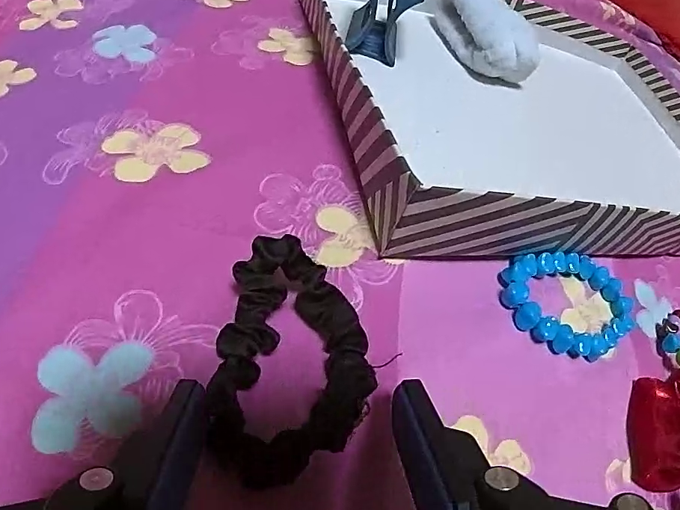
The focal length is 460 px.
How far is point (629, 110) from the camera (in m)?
0.296
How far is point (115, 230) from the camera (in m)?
0.151
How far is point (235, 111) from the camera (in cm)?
19.5
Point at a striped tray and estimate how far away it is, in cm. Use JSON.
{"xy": [415, 220], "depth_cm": 14.2}
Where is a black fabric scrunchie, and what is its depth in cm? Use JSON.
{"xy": [262, 464], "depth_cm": 11.2}
